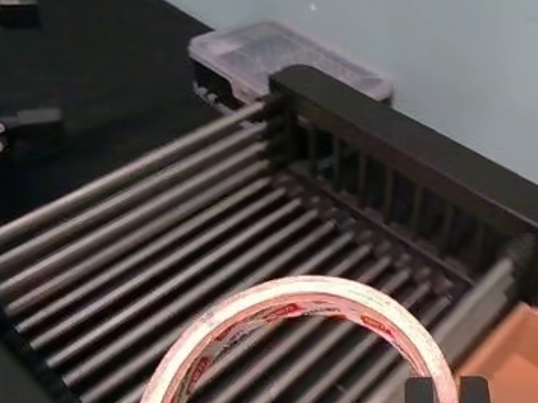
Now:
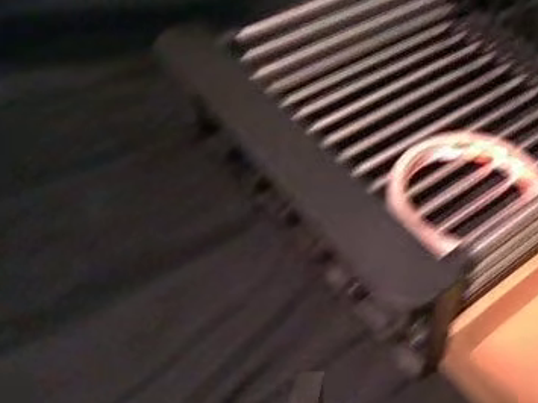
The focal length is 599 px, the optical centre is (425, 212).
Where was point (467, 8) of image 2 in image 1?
[284, 162]
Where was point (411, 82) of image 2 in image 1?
[221, 256]
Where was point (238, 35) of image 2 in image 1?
out of view
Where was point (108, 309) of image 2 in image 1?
out of view
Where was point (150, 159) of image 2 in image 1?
out of view
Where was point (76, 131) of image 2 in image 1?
out of view
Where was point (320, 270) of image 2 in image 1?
out of view
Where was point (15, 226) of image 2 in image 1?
out of view
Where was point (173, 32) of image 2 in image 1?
out of view
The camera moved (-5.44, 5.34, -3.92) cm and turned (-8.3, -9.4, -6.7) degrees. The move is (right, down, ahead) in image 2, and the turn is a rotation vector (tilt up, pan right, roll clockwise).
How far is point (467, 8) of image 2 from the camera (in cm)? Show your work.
In image 1: (284, 162)
Lens distortion: small
With the camera's turn undone = (284, 162) rotated by (8.3, 9.4, 6.7) degrees = (394, 65)
Parallax in x = 394 - 467 = -73 px
Pixels from centre = 394 - 425 = -31 px
Depth = (focal length * move right - pixels from centre * move ahead) / parallax = (599 * (-5.44) - (-31) * (-3.92)) / (-73) = (-3258.56 - 121.52) / (-73) = -3380.08 / (-73) = 46.3 cm
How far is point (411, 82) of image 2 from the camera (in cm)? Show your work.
In image 1: (221, 256)
Lens distortion: small
With the camera's turn undone = (221, 256) rotated by (8.3, 9.4, 6.7) degrees = (327, 151)
Parallax in x = 327 - 411 = -84 px
Pixels from centre = 327 - 425 = -98 px
Depth = (focal length * move right - pixels from centre * move ahead) / parallax = (599 * (-5.44) - (-98) * (-3.92)) / (-84) = (-3258.56 - 384.16) / (-84) = -3642.72 / (-84) = 43.4 cm
